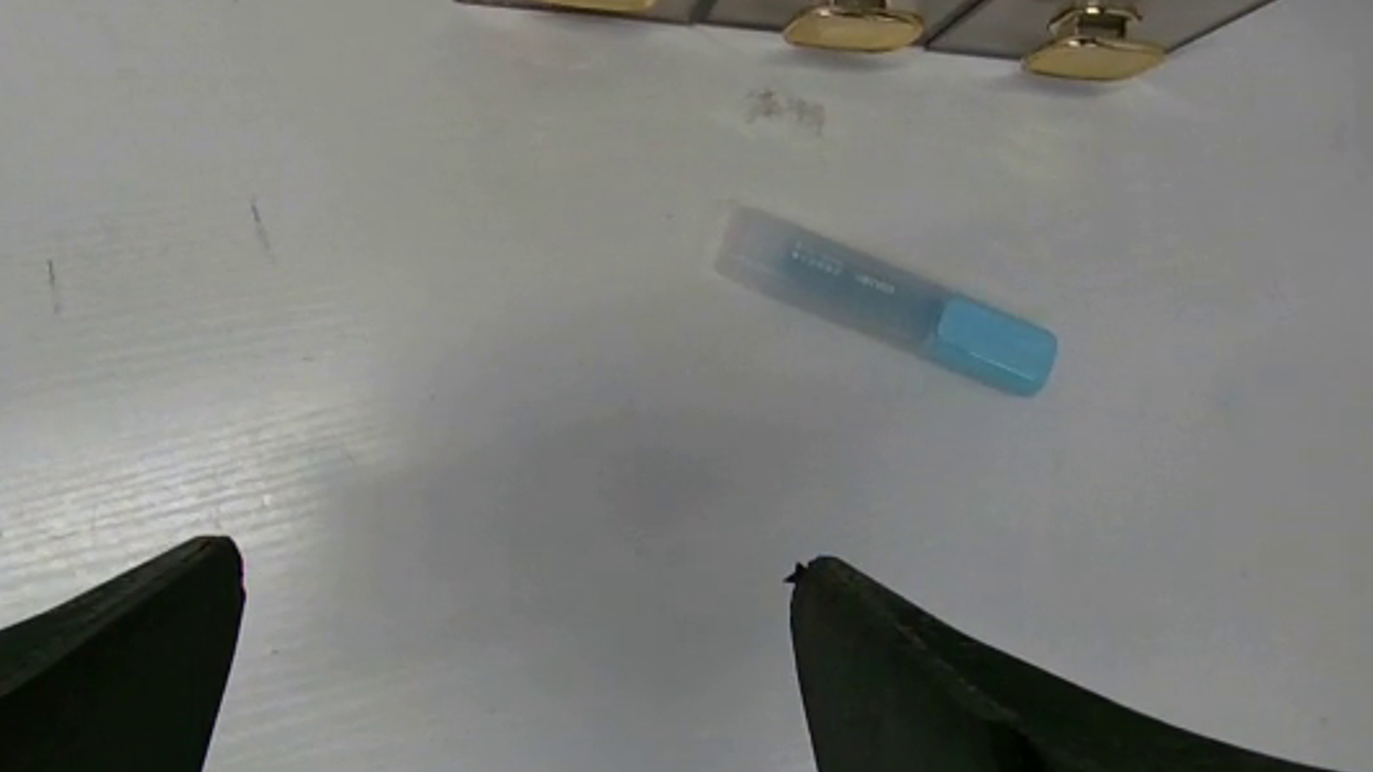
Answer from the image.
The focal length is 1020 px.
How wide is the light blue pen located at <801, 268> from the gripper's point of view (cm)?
2.2 cm
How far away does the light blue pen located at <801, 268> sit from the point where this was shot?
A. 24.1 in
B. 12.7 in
B
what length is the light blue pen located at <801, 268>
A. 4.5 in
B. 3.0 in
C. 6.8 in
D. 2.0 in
A
